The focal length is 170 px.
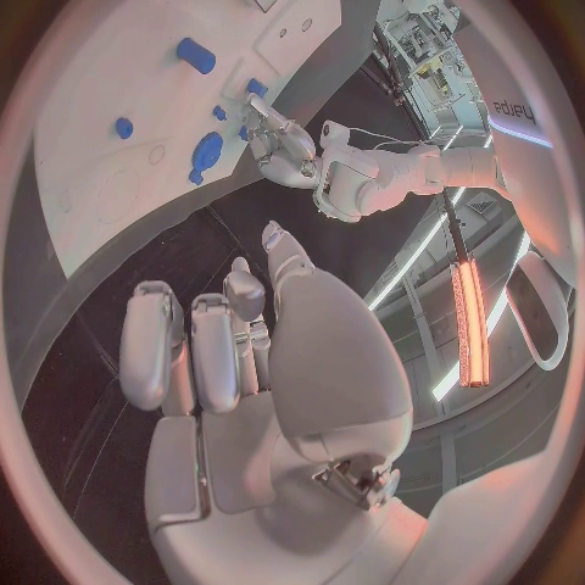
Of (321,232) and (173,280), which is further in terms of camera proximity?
(321,232)

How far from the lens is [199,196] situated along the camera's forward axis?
1.082ft

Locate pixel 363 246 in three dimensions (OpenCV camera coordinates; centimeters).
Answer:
(62.7, -29.7, 123.9)

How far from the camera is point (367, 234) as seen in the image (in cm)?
120.7

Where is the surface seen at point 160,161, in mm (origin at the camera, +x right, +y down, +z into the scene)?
(-167, -138, 151)

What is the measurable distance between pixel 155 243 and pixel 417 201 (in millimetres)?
1898

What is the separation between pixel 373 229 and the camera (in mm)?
1195

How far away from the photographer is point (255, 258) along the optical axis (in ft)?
3.161

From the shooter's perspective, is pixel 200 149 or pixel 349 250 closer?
pixel 200 149

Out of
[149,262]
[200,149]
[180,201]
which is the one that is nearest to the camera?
[200,149]

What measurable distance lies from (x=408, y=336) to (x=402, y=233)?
195.1 centimetres

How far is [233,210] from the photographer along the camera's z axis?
90.7 cm

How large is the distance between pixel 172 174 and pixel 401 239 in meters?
1.596

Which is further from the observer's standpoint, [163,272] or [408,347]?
[408,347]

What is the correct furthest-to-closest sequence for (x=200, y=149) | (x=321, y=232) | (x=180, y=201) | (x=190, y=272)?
(x=321, y=232), (x=190, y=272), (x=180, y=201), (x=200, y=149)

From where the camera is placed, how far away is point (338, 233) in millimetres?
1193

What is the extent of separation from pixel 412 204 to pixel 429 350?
166.5 cm

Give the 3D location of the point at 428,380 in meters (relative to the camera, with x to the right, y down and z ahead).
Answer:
(2.276, 1.145, 1.919)

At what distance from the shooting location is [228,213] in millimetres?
879

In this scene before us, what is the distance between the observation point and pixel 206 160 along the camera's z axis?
8.69 inches

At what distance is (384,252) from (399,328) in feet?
6.208

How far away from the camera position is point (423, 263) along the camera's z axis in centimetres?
246.4

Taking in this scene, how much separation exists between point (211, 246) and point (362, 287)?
47.90 inches
